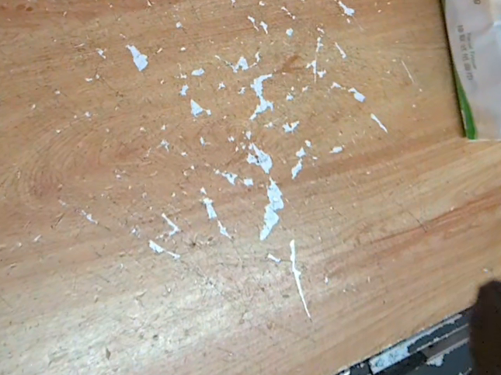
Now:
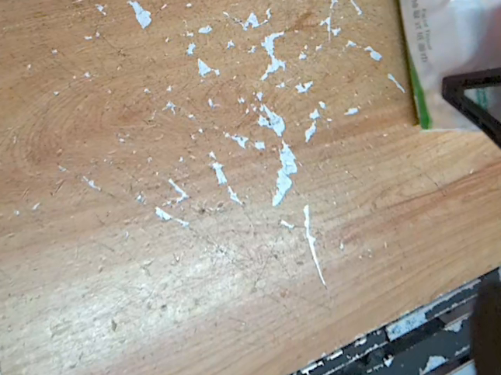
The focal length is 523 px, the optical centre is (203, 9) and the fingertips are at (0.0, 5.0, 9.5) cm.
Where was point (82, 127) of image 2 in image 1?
[82, 164]
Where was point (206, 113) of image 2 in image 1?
[198, 150]
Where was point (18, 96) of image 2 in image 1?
[22, 134]
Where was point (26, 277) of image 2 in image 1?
[26, 306]
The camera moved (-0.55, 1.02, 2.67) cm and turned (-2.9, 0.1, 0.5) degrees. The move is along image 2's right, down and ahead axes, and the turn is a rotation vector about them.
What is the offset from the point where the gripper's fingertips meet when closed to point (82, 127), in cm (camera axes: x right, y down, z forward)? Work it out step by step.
Same point in image 1: (82, 164)
Lens distortion: small, but non-square pixels can throw off triangulation
Depth by eye ≈ 30.6 cm
Right of the camera ≈ -7.1 cm
Down from the camera ≈ 6.5 cm
Offset = (right, down, depth) - fingertips = (-7.1, 6.5, 30.6) - (0.0, 5.0, 9.5) = (-7.1, 1.5, 21.1) cm
Would the fingertips close on that exact spot? no
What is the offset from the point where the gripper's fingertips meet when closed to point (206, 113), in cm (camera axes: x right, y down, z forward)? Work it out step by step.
Same point in image 1: (198, 150)
Lens distortion: small
Corrected for the turn = (198, 150) rotated by (2.9, -0.1, -0.5) degrees = (198, 122)
Parallax in y = 122 - 113 = 9 px, too small to triangulate
Depth by eye ≈ 33.6 cm
Right of the camera ≈ 0.2 cm
Down from the camera ≈ 6.2 cm
Offset = (right, down, depth) - fingertips = (0.2, 6.2, 33.6) - (0.0, 5.0, 9.5) = (0.2, 1.2, 24.1) cm
Would the fingertips close on that exact spot? no
